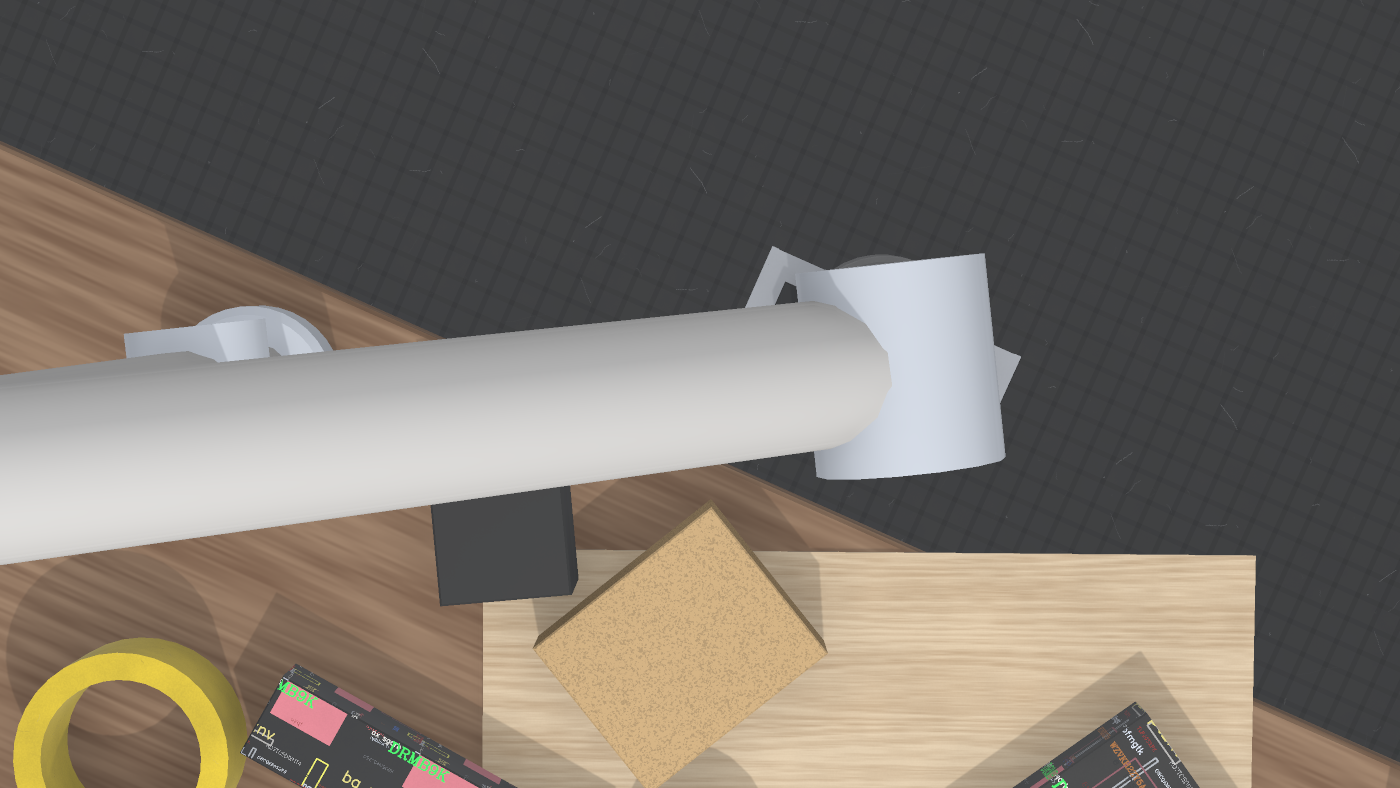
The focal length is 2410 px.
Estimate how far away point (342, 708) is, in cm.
115.0
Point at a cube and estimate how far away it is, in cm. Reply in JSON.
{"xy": [505, 547], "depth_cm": 112.0}
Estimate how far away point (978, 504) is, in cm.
204.5
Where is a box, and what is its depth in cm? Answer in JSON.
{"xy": [680, 646], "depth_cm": 114.1}
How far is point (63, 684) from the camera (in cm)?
113.9
